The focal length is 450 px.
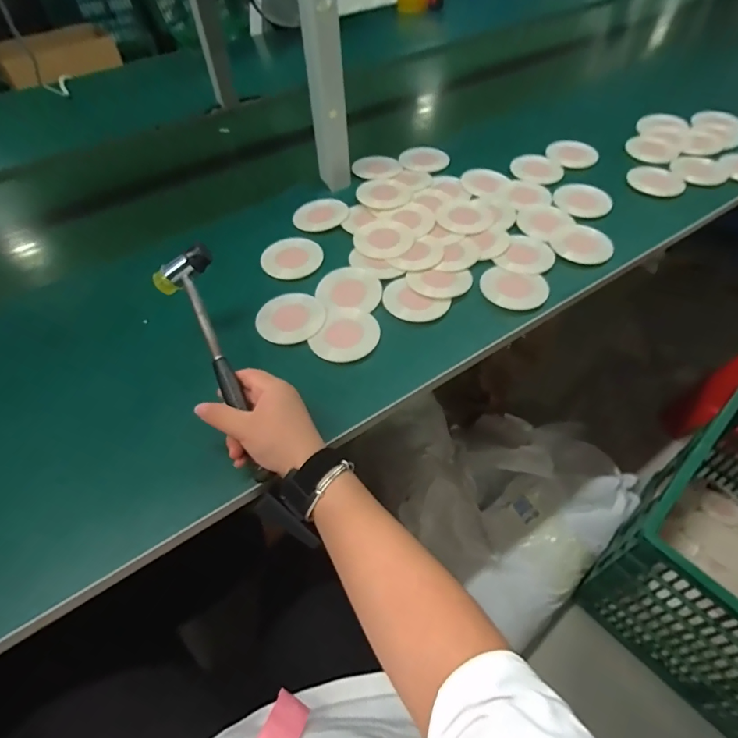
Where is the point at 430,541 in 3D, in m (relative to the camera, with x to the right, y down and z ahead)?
(0.117, 0.331, 0.867)

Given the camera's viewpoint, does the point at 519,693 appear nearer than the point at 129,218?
Yes

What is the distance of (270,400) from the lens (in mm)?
429

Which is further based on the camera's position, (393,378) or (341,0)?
(341,0)

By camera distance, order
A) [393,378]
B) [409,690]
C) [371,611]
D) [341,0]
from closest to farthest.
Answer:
[409,690] → [371,611] → [393,378] → [341,0]

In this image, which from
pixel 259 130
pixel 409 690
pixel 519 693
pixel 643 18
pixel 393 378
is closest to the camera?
pixel 519 693

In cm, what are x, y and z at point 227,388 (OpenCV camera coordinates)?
(-14.1, 2.0, 45.2)

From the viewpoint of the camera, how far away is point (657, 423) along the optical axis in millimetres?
1275

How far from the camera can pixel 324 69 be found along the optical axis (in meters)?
0.605

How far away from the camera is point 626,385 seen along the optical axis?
1427 millimetres

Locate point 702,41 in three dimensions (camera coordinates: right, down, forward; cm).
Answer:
(119.3, -117.1, 162.2)

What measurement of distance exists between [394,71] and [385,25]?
0.126 m

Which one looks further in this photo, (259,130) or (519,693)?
(259,130)

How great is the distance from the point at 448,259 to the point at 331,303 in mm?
181

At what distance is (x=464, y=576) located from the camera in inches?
34.11

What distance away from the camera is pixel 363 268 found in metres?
0.606

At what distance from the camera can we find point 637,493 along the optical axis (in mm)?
1092

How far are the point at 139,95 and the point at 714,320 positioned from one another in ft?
6.515

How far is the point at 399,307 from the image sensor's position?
585 millimetres

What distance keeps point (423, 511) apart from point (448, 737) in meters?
0.596

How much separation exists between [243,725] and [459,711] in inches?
10.27

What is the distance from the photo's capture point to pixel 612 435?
1.324 m

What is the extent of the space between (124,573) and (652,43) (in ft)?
7.085
